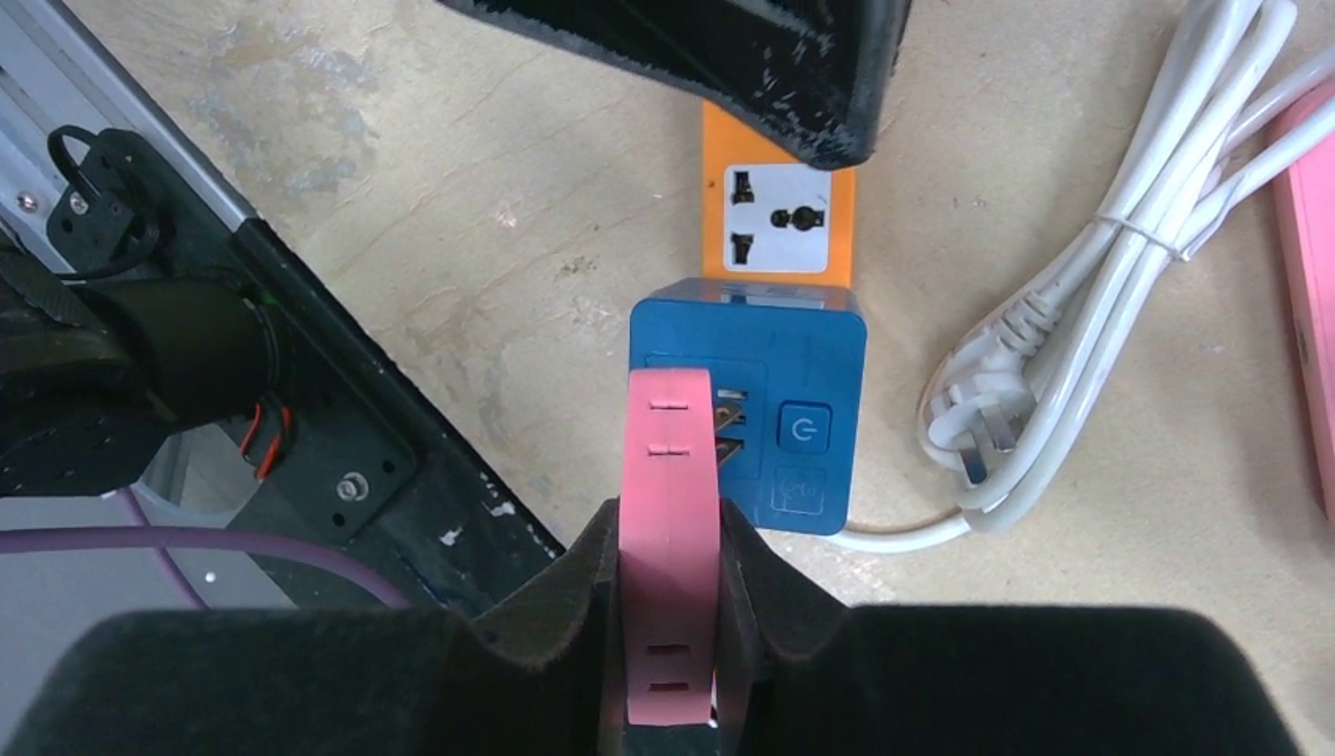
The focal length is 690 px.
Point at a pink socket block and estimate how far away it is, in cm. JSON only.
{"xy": [669, 468], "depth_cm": 11.8}
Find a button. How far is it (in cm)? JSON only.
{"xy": [803, 418], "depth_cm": 16.9}
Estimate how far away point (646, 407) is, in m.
0.129
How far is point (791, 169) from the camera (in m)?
0.214
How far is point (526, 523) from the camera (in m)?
0.301
